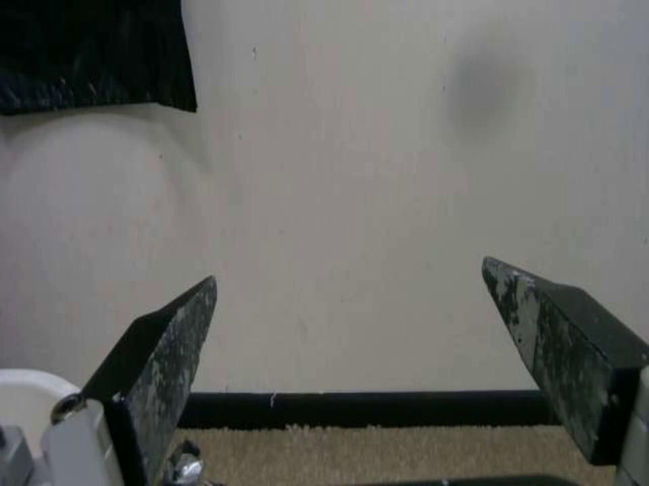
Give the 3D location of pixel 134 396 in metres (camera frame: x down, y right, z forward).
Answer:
(0.025, -0.042, 0.072)

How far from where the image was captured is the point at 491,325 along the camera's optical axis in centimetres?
52.3

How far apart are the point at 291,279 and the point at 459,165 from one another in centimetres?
26.5

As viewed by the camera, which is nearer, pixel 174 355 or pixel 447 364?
pixel 174 355

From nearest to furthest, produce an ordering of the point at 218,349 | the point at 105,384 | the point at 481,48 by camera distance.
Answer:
the point at 105,384 < the point at 481,48 < the point at 218,349

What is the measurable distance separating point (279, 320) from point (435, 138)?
300mm

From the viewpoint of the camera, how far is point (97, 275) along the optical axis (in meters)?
0.479

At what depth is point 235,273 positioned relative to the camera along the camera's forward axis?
1.593 ft

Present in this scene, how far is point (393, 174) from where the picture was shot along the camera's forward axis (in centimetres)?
44.5

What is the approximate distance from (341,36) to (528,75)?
0.778ft

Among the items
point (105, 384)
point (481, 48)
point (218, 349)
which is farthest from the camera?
point (218, 349)

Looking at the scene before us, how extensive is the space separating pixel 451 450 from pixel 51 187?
66.2 cm

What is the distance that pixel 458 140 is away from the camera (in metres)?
0.433

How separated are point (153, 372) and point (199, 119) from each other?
0.385 meters

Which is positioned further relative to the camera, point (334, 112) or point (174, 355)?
point (334, 112)

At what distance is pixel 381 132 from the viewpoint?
1.401ft

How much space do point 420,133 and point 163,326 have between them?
0.399 m

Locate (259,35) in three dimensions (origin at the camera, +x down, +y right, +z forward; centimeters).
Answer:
(-18.7, -7.7, 38.8)

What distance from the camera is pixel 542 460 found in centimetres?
52.4

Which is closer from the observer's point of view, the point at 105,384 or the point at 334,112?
the point at 105,384

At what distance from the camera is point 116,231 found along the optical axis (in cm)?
45.9

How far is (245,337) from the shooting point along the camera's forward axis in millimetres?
520

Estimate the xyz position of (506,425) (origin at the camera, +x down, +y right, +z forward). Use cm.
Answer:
(24.0, 32.4, 58.3)
